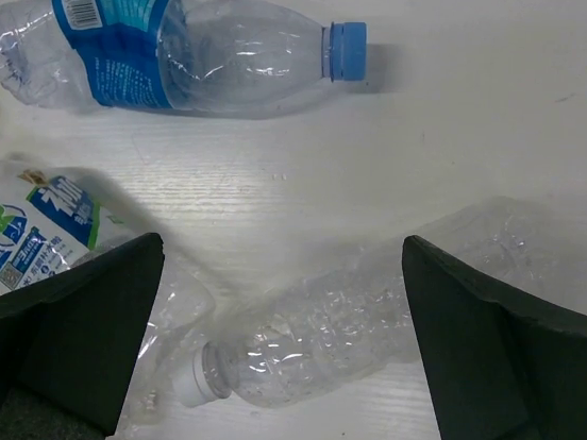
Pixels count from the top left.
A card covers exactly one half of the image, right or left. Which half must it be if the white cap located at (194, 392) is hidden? left
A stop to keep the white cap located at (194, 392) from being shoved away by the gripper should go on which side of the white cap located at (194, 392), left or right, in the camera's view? left
